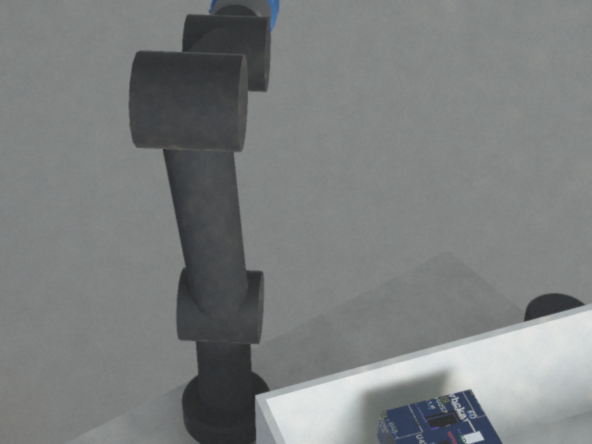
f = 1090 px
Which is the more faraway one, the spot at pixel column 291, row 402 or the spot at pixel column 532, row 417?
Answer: the spot at pixel column 532, row 417
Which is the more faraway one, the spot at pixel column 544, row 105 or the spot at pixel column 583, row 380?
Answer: the spot at pixel column 544, row 105
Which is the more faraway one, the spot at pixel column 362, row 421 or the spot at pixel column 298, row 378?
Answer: the spot at pixel column 298, row 378
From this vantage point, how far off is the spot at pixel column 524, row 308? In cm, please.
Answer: 264.3 centimetres
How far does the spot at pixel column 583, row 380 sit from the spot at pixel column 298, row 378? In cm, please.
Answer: 31.8 centimetres
